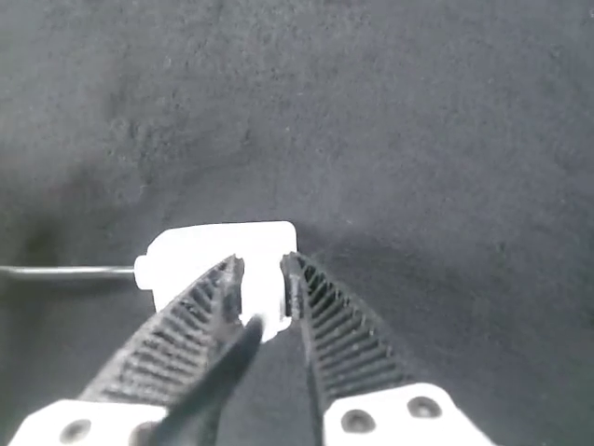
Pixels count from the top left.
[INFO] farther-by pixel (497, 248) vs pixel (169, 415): 65mm
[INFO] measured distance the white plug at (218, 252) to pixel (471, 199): 84mm
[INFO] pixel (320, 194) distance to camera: 142mm
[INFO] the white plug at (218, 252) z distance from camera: 141mm
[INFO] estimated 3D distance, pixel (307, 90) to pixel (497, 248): 80mm
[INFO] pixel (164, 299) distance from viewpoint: 139mm
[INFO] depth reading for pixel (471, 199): 138mm
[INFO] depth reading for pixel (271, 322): 121mm
